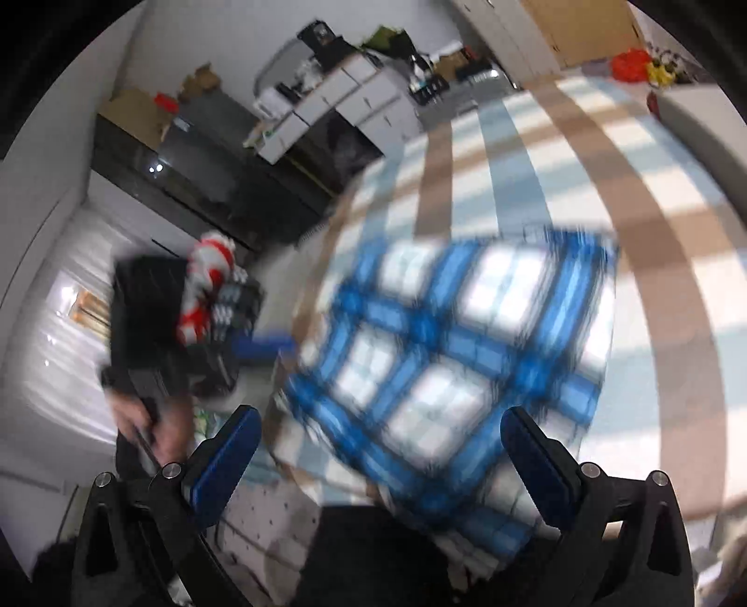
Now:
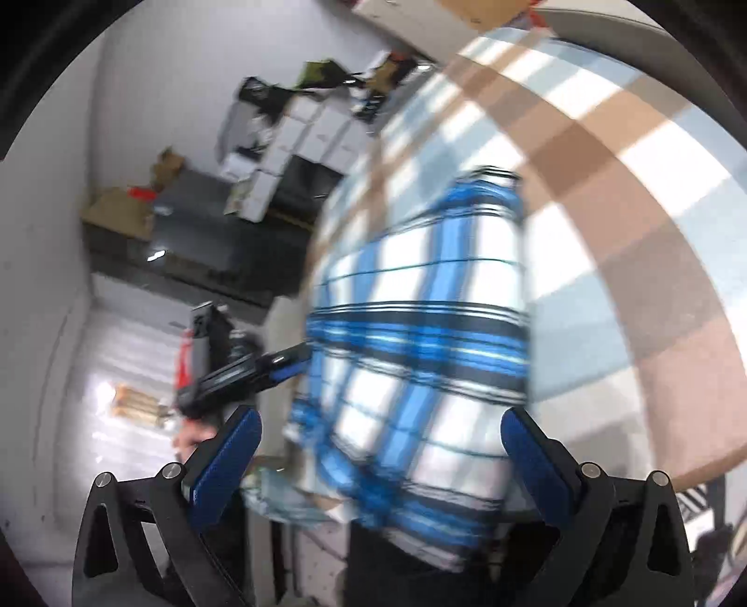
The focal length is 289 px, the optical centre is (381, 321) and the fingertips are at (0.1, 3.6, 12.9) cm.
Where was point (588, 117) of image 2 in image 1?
[675, 216]
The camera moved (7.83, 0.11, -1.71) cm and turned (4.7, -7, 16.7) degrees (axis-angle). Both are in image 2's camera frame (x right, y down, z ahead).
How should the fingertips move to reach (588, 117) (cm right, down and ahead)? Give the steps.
In image 1: (675, 216)
Lens distortion: too large to triangulate
Estimated depth ≈ 13.0 cm
Right of the camera ≈ 15.4 cm
Down from the camera ≈ -15.2 cm
From the fingertips = (right, down, depth) − fingertips = (15.4, -15.2, 13.0) − (0.1, 3.6, 12.9) = (15.3, -18.8, 0.1) cm
Between the fingers? no
